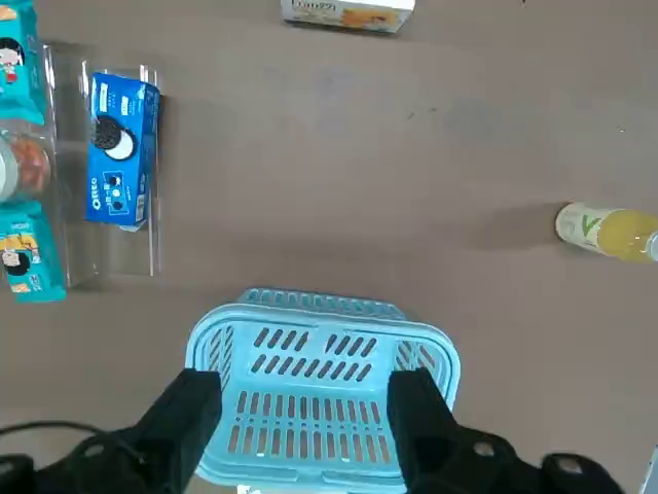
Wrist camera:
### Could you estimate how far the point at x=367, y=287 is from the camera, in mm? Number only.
630

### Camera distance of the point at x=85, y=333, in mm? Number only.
615

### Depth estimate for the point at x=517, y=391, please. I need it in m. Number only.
0.695

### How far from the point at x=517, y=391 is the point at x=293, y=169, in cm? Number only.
54.2

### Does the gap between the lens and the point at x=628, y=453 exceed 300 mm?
Yep

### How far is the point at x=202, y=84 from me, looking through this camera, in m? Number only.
0.543

